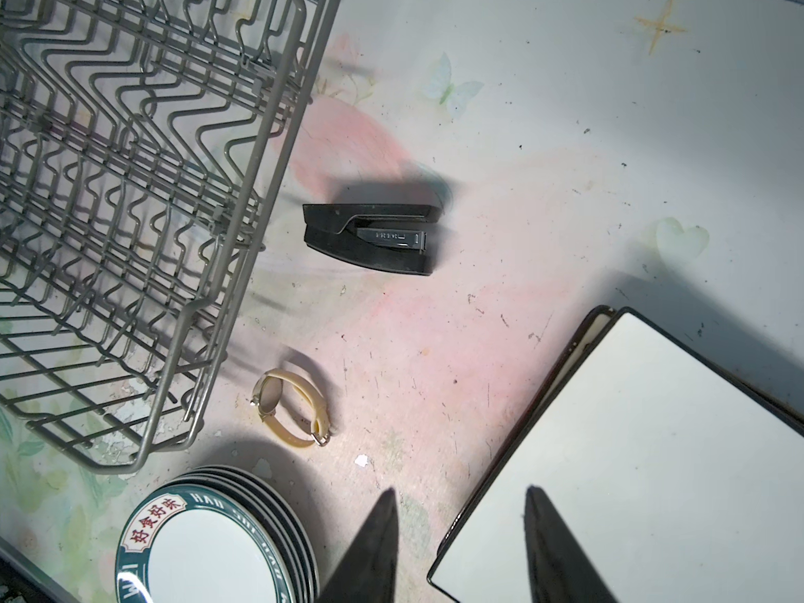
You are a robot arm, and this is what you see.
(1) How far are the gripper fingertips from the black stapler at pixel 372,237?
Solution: 19.9 centimeters.
